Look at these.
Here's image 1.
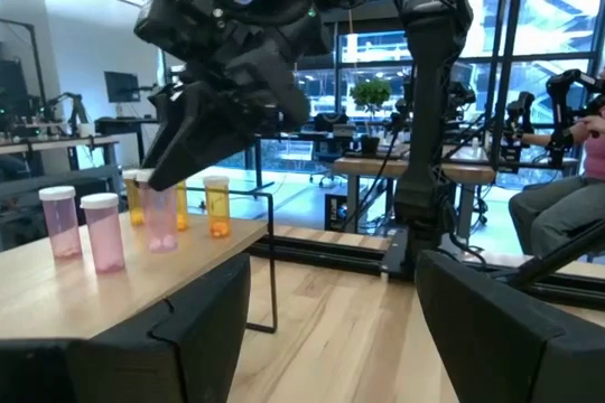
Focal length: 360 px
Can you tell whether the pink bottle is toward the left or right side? left
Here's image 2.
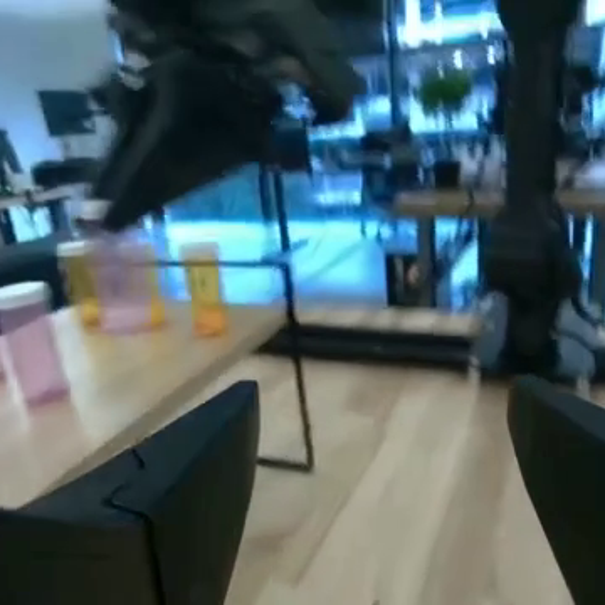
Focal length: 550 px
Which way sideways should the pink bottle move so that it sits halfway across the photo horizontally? right
